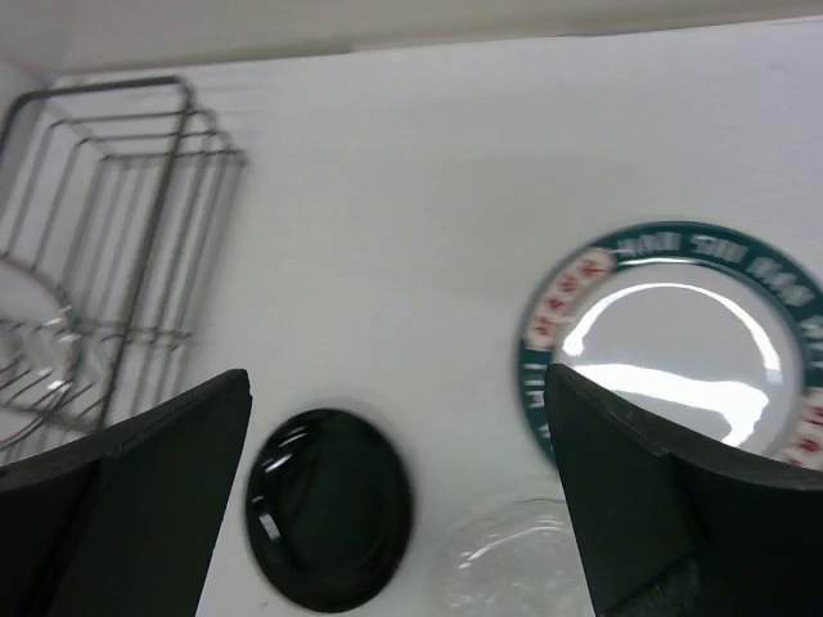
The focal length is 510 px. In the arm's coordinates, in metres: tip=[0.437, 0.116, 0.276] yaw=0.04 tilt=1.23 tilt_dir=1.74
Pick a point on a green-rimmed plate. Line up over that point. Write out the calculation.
Green-rimmed plate: at (675, 341)
Going straight down, the gripper lands at: (526, 441)
Error right in the image ≈ 0.108 m
Error up in the image ≈ 0.062 m
Image right, in the arm's axes = (cos(yaw), sin(yaw)) = (cos(0.04), sin(0.04)) = (0.999, 0.040)
Image up, in the arm's axes = (-sin(yaw), cos(yaw)) = (-0.040, 0.999)
Move = error right · image right + error up · image up = 0.108 · (0.999, 0.040) + 0.062 · (-0.040, 0.999) = (0.105, 0.066) m
Target = tip + move = (0.437, 0.116) + (0.105, 0.066) = (0.542, 0.182) m
Length of the move = √(0.105² + 0.066²) = 0.124 m
Already lined up (within 0.02 m)? 0.124 ≥ 0.02, so no
